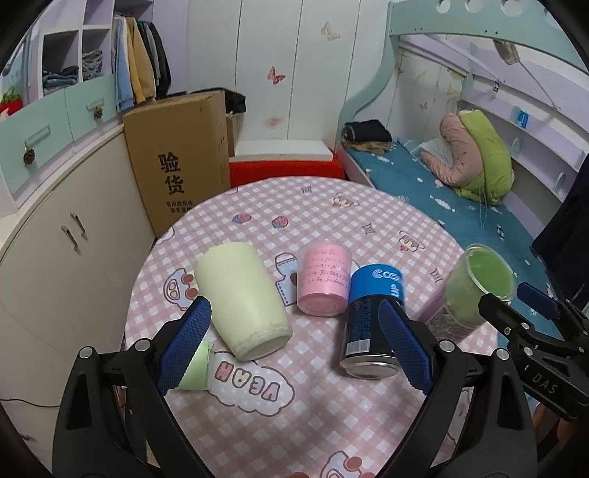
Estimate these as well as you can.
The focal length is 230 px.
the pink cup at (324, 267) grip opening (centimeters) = 5.7
